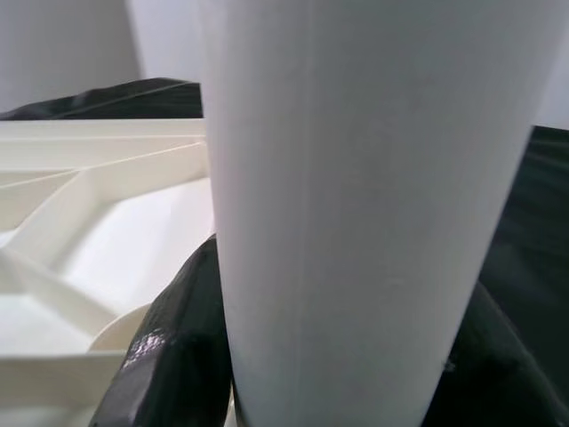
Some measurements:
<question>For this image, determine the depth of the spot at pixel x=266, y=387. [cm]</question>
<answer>5.8 centimetres</answer>
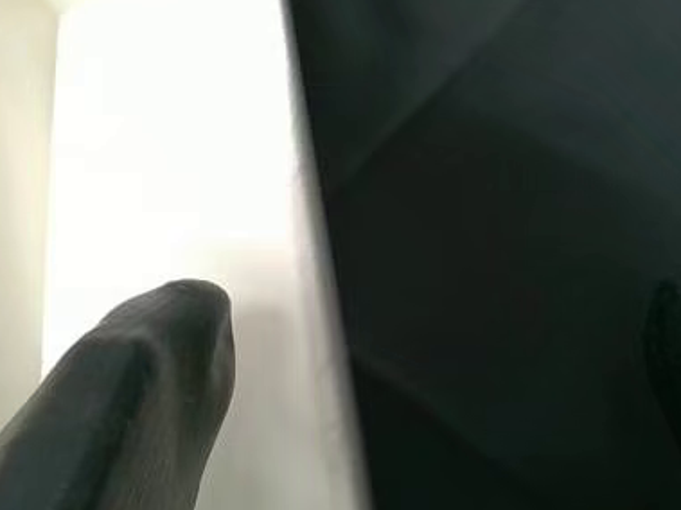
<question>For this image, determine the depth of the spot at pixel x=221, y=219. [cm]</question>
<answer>13.6 centimetres</answer>
